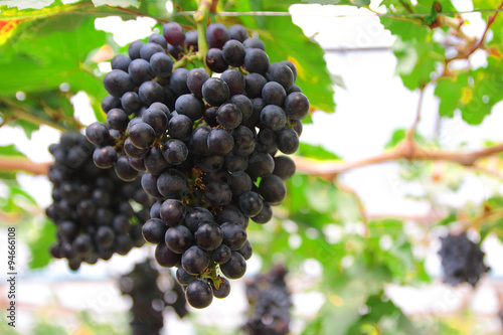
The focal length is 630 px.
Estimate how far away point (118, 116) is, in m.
0.457
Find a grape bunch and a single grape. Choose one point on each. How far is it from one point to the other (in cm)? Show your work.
Grape bunch: pixel (201, 147), depth ≈ 43.6 cm
Single grape: pixel (199, 294), depth ≈ 41.4 cm
Difference across the image ≈ 9.8 cm
Depth difference = 43.6 − 41.4 = 2.2 cm
Total distance = √(difference across the image² + depth difference²) = √(9.8² + 2.2²) = 10.0 cm
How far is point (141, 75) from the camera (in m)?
0.460
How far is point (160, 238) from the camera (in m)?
0.434
